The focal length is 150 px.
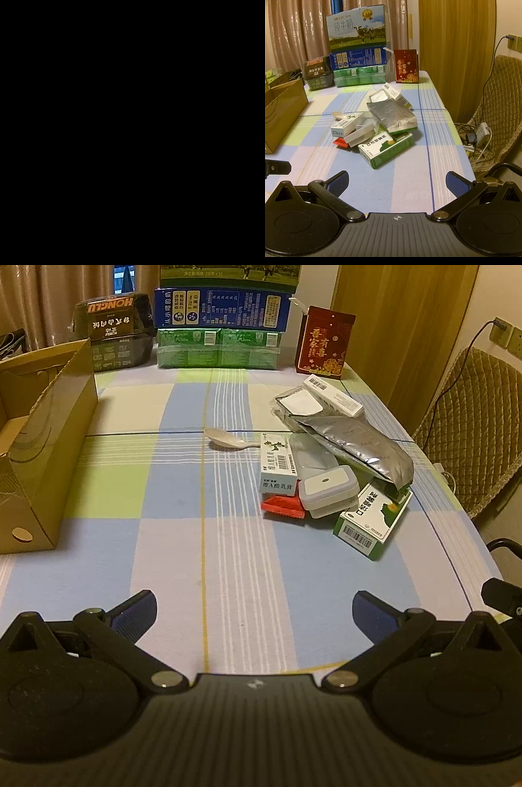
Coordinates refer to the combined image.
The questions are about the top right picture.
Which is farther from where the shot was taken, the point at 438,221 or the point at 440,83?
the point at 440,83

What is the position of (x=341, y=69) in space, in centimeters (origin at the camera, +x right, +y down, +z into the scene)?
(-26.1, -29.8, 66.5)

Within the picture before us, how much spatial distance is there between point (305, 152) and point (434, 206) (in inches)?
13.78

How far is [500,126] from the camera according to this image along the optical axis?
65.2 centimetres

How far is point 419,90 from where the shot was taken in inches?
23.90

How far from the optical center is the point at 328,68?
680 millimetres

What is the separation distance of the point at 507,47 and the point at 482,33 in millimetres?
181

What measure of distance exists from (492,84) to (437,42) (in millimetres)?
412

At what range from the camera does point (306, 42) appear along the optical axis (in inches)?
53.16

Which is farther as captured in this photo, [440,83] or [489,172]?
[440,83]

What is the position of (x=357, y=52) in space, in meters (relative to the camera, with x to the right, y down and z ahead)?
(-0.169, -0.354, 0.611)

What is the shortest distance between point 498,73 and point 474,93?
0.28 metres

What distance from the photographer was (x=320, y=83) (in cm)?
71.4

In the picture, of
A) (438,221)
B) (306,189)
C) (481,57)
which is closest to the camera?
(438,221)

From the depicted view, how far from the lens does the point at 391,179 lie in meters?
0.28

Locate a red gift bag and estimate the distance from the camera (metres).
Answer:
[406, 67], 0.623 metres

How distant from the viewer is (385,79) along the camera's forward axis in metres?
0.69

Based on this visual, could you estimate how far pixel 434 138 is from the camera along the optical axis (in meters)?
0.37
